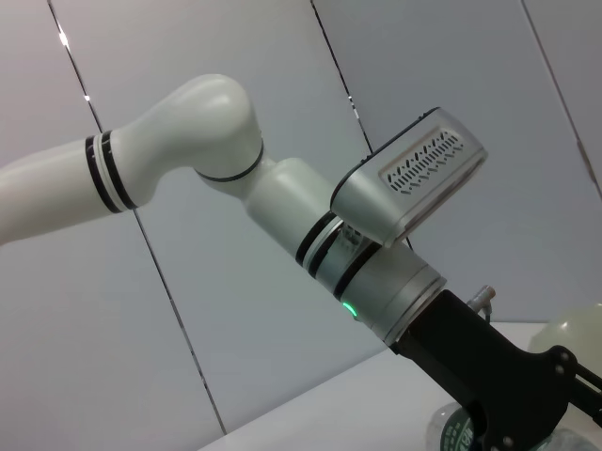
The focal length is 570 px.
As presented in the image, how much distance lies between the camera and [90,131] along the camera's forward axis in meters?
0.842

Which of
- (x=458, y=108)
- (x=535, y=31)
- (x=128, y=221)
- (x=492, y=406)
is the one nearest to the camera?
(x=492, y=406)

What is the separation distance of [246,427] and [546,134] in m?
0.560

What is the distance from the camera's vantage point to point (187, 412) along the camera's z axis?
2.770 ft

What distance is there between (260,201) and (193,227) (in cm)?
47.8

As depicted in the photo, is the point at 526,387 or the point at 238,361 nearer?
the point at 526,387

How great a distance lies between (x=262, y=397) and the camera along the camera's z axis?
34.53 inches

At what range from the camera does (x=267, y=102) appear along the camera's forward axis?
3.034 ft

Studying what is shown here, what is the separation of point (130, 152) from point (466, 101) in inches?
18.79

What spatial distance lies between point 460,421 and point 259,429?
43.1 cm

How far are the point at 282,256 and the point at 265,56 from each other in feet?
1.076

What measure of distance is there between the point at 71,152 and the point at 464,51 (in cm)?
49.3

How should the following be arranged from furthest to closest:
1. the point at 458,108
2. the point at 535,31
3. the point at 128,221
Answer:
the point at 128,221 > the point at 458,108 > the point at 535,31

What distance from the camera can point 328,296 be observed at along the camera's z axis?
36.32 inches

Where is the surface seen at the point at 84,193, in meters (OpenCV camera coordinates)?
(-0.157, -0.024, 0.402)

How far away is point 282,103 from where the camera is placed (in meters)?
0.932

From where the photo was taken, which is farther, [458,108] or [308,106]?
[308,106]

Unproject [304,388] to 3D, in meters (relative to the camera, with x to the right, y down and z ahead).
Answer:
(-0.005, 0.254, 0.895)

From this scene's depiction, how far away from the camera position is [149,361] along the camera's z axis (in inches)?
32.87

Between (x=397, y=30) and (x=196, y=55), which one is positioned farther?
(x=196, y=55)

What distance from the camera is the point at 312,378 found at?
90.1 centimetres

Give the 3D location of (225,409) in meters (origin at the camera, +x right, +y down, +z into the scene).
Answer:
(-0.123, 0.274, 0.859)

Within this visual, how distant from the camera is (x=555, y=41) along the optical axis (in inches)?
23.11
